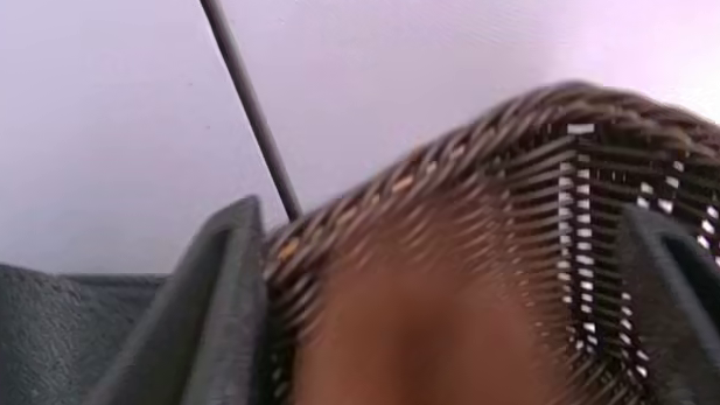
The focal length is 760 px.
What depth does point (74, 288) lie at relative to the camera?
16.7 centimetres

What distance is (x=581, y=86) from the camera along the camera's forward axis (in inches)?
9.58

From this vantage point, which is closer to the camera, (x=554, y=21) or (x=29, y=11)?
(x=29, y=11)

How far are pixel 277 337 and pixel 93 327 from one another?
0.225ft

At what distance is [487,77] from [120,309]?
13.2 cm

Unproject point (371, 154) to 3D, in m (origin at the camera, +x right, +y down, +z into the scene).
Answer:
(0.004, -0.014, 0.231)

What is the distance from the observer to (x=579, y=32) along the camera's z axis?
24.7cm

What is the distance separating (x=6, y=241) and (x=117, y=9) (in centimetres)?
6.4

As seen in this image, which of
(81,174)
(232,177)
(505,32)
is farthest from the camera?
(505,32)

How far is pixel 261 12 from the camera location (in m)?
0.191

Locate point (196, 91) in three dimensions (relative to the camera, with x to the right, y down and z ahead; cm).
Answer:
(-4.1, -2.8, 19.3)

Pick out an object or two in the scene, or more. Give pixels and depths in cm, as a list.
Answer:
- black textured pouch (22,343): 16.0 cm

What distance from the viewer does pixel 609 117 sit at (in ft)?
0.769

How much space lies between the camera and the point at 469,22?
0.733 ft

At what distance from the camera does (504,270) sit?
0.869ft

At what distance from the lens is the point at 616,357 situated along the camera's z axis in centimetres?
26.9

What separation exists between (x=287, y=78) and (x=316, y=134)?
0.021 meters

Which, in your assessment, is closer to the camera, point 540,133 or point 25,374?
point 25,374
